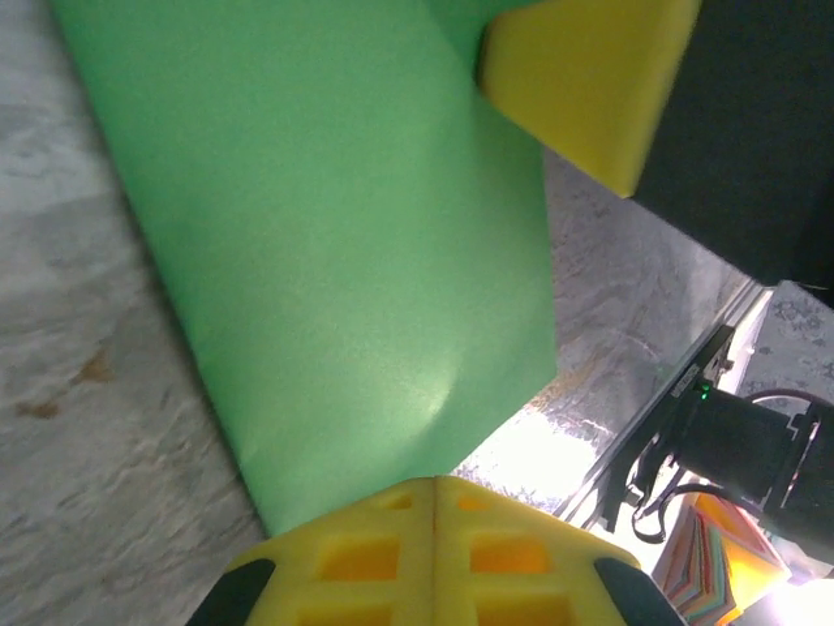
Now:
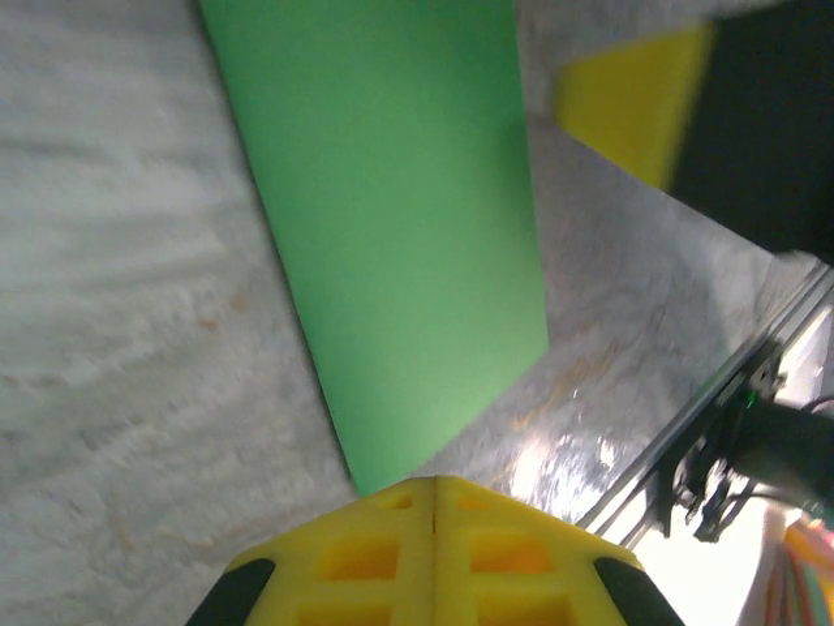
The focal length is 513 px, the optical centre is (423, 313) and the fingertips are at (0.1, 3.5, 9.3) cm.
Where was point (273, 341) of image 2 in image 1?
[165, 420]
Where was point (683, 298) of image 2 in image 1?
[664, 293]
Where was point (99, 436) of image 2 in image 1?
out of view
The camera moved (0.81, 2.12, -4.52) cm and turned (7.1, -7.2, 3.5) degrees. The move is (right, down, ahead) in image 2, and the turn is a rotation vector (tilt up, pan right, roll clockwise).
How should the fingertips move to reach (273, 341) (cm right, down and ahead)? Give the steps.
In image 1: (165, 420)
Lens distortion: small
Without the rotation = (165, 420) rotated by (-7.1, 7.2, -3.5) degrees = (243, 494)
Disparity in y = 494 - 341 = 153 px
Pixels from centre = 494 - 313 = 181 px
Depth = (focal length · move down - pixels from centre · move ahead) / disparity = (513 · 2.12 - 181 · (-4.52)) / 153 = (1087.56 - (-818.12)) / 153 = 1905.68 / 153 = 12.5 cm
Right of the camera = (x - centre x) · depth / focal length = (273 - 423) · 12.5 / 513 = -3.7 cm
Down from the camera = (y - centre y) · depth / focal length = (341 - 313) · 12.5 / 513 = 0.7 cm
From the fingertips = (right, down, depth) - fingertips = (-3.7, 0.7, 12.5) - (0.1, 3.5, 9.3) = (-3.8, -2.8, 3.2) cm
If I closed now, would that point be between the fingertips? no
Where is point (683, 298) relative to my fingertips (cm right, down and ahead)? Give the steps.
In image 1: (664, 293)
Lens distortion: small
Without the rotation = (664, 293) rotated by (-7.1, 7.2, -3.5) degrees = (749, 340)
Disparity in x = 749 - 683 = 66 px
Pixels from centre = 749 - 423 = 326 px
Depth = (focal length · move right - pixels from centre · move ahead) / disparity = (513 · 0.81 - 326 · (-4.52)) / 66 = (415.53 - (-1473.52)) / 66 = 1889.05 / 66 = 28.6 cm
Right of the camera = (x - centre x) · depth / focal length = (683 - 423) · 28.6 / 513 = 14.5 cm
Down from the camera = (y - centre y) · depth / focal length = (298 - 313) · 28.6 / 513 = -0.8 cm
From the fingertips = (right, down, depth) - fingertips = (14.5, -0.8, 28.6) - (0.1, 3.5, 9.3) = (14.4, -4.3, 19.3) cm
If I closed now, would that point be between the fingertips? no
